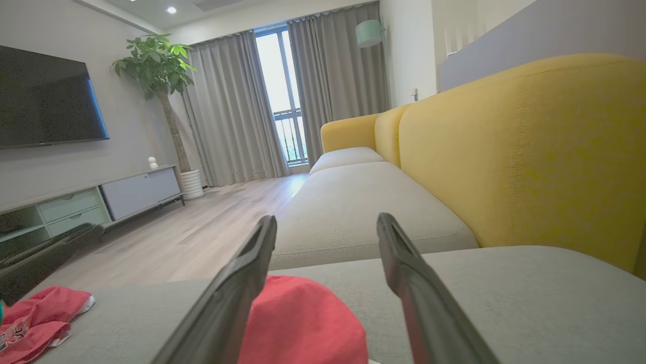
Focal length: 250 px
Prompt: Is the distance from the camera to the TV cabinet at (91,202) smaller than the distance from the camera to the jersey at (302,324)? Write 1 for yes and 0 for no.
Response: 0

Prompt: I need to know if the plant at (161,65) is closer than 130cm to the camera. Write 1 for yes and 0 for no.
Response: 0

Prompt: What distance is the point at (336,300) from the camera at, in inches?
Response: Approximately 10.0in.

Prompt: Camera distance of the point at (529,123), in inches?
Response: Approximately 17.8in.

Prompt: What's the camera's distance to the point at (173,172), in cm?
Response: Approximately 283.1cm.

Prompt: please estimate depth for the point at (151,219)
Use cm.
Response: Approximately 258.4cm.

